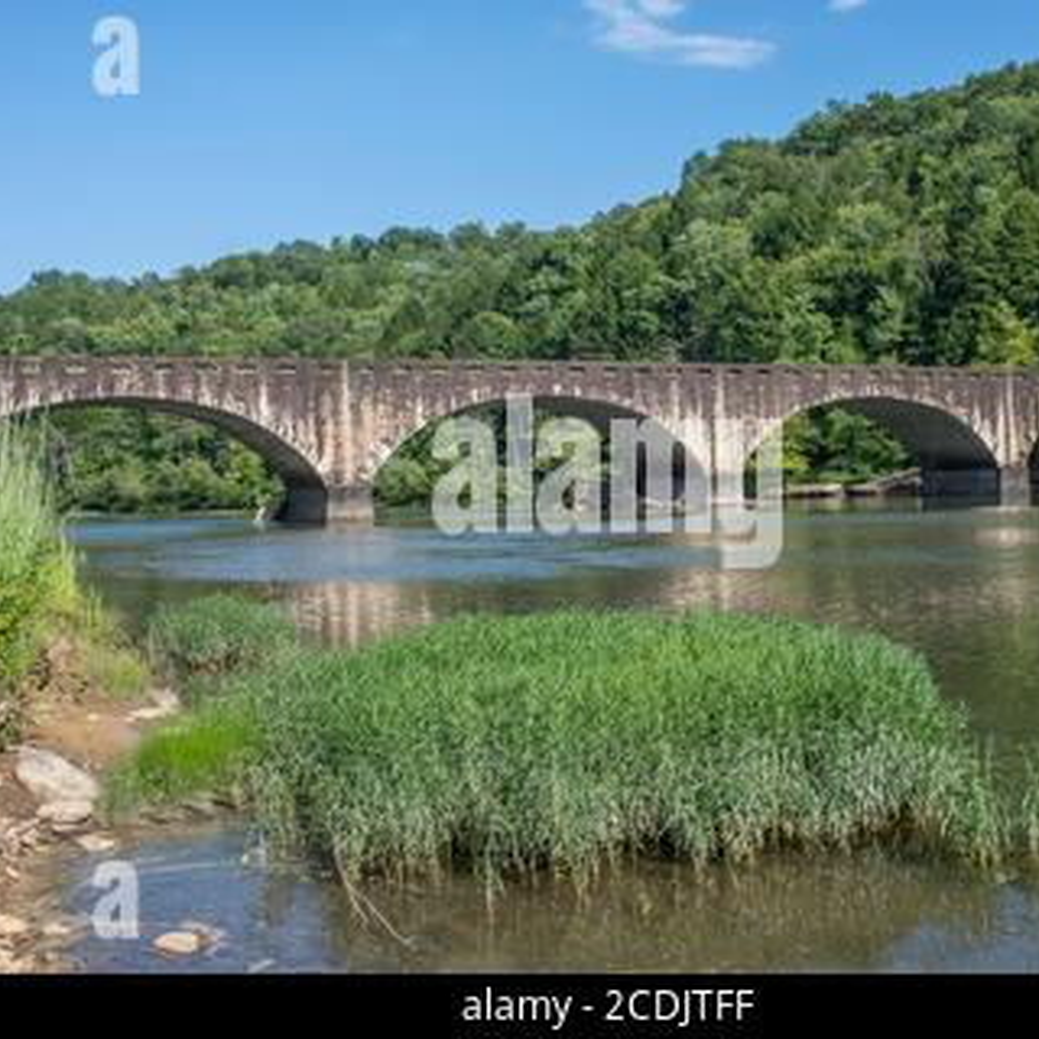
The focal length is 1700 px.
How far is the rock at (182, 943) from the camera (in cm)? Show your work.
Endpoints: (152, 943), (206, 939)
True size ≈ 39.0 cm
Apparent size = √((206 - 152)² + (943 - 939)²) = 54 px
Depth = focal length · true size / apparent size = 1700 · 39.0 / 54 = 1227.8 cm
